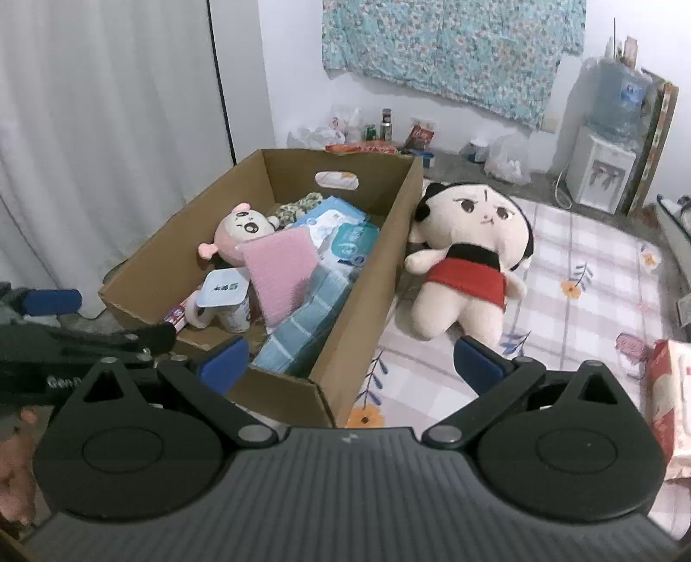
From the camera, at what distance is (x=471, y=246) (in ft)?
1.148

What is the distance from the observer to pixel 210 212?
0.446m

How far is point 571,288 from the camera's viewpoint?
1.310 feet

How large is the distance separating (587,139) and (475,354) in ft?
5.460

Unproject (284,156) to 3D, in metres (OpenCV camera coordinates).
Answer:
(-0.118, -0.192, 0.540)

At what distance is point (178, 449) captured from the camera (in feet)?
0.154

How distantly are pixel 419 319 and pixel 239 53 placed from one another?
140.2 cm

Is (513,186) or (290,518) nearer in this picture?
(290,518)

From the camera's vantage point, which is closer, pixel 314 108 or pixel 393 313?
pixel 393 313

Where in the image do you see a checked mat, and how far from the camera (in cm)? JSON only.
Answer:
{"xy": [596, 268], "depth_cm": 42.0}

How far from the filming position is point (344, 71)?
159.1 centimetres

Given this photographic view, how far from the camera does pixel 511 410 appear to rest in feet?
0.215

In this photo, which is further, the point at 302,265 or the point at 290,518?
the point at 302,265

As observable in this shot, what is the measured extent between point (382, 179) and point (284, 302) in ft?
0.895

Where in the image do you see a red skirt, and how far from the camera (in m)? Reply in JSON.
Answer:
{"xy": [468, 279], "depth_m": 0.333}

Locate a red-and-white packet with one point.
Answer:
(670, 398)

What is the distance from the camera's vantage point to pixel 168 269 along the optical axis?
380 mm

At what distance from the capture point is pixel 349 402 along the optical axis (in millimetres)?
281

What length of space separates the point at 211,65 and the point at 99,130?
64.1 centimetres

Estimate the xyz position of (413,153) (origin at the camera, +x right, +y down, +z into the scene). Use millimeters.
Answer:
(324, -588, 1604)
